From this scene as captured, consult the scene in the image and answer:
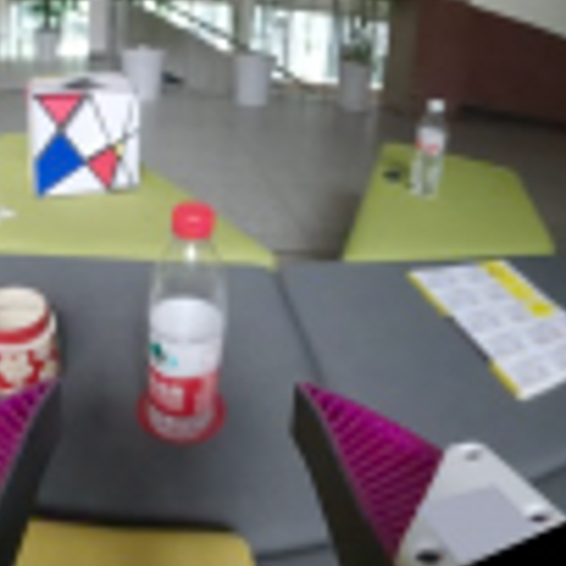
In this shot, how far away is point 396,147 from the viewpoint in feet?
5.062

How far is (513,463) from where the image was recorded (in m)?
0.466

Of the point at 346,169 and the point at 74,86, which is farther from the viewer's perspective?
the point at 346,169

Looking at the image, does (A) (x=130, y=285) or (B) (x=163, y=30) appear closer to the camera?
(A) (x=130, y=285)

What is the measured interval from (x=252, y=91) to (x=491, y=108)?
2.849 metres

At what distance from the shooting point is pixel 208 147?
8.546ft

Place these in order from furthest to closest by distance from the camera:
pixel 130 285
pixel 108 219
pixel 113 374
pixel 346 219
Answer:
pixel 346 219, pixel 108 219, pixel 130 285, pixel 113 374

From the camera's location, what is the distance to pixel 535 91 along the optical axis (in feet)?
15.822

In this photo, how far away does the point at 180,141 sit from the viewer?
104.56 inches

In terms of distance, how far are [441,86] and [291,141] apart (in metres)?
2.248

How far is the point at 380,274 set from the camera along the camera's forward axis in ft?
2.619

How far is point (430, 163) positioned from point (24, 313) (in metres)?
0.964

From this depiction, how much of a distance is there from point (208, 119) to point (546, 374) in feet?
9.869

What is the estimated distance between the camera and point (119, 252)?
746mm

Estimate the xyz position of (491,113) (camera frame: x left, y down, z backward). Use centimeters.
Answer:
(-238.6, -171.9, -478.4)

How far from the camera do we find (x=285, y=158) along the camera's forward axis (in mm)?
2597

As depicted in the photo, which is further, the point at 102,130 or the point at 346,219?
the point at 346,219

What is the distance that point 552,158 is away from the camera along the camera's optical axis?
3.740 metres

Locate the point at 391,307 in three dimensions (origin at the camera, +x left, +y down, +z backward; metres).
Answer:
(-0.163, 0.040, -0.716)

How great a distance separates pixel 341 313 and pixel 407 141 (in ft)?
9.824

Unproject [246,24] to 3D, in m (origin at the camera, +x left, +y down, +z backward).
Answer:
(0.336, -3.106, -5.310)

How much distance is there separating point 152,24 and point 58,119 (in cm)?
472.4

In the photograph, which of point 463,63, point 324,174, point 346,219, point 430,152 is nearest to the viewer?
point 430,152
